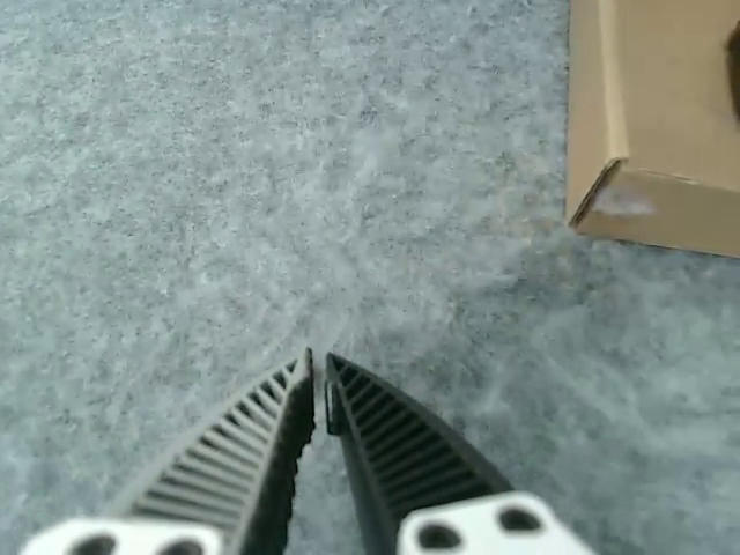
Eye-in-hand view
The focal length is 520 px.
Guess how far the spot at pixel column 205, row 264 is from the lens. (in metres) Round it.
0.18 m

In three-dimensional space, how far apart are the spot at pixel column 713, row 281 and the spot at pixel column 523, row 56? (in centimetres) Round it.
12 cm

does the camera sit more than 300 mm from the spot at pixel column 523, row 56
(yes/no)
no

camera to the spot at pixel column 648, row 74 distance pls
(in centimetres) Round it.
21 cm

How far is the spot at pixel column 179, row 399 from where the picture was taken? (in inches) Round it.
6 in

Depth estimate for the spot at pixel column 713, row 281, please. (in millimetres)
173 mm

